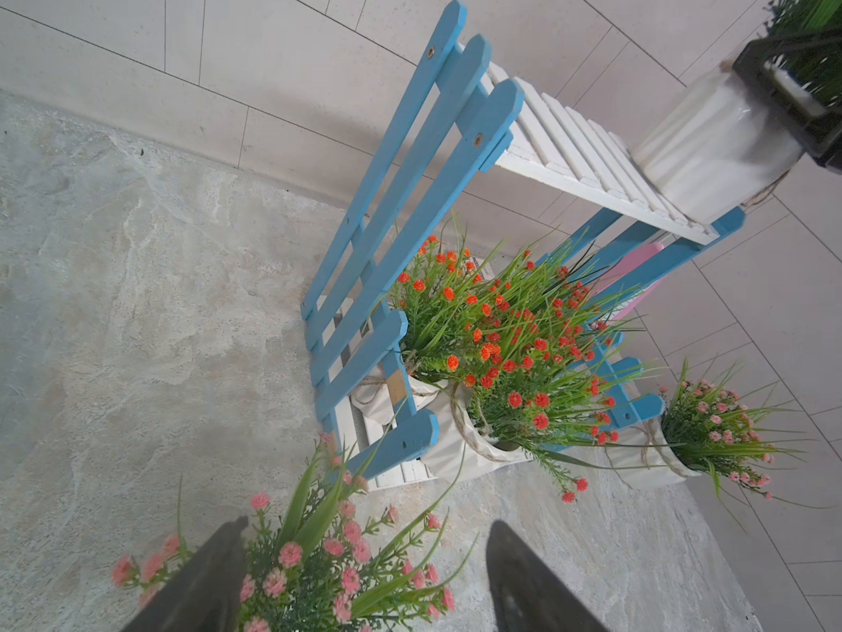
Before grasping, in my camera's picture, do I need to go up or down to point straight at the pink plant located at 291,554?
down
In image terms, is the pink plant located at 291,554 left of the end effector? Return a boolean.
true
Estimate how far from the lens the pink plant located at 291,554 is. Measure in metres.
0.165 m
